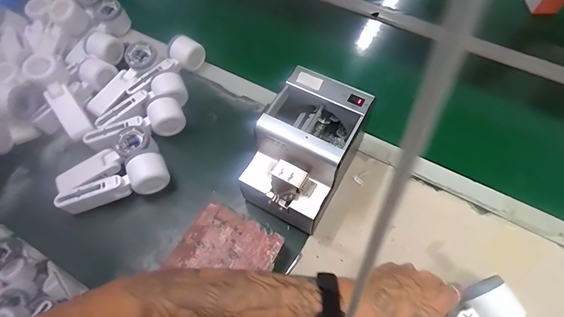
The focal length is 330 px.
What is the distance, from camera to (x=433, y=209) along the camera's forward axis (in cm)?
52.0

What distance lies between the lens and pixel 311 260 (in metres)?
0.485

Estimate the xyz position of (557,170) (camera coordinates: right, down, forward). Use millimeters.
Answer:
(1015, 44, 1212)

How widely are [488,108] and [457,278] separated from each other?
1.068 m

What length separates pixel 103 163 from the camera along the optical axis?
530 millimetres

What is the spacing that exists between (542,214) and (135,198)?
64.7cm

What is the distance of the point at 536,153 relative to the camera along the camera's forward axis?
124.6cm

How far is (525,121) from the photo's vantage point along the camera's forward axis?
123.9 centimetres

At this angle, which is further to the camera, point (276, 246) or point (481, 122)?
point (481, 122)

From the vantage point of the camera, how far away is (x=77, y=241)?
0.499 m

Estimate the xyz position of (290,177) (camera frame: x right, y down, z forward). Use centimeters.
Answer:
(1.2, 2.5, 44.1)

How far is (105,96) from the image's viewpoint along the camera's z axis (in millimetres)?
588

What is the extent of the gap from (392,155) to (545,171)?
104.6 centimetres

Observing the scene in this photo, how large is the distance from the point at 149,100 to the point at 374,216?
0.422 m

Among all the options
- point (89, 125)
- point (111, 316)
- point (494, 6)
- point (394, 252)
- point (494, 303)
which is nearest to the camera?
point (111, 316)

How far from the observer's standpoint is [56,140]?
1.832ft

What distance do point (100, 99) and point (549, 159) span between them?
1466 mm

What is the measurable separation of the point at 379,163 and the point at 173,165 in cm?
35.3

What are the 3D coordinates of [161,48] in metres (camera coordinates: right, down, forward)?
(-0.229, -0.208, 0.622)

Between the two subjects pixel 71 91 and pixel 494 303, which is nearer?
pixel 494 303

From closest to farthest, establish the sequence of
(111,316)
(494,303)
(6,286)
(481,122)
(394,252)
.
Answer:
(111,316) < (494,303) < (394,252) < (6,286) < (481,122)

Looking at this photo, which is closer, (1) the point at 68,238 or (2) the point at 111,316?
(2) the point at 111,316

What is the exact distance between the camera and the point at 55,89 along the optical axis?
21.49 inches
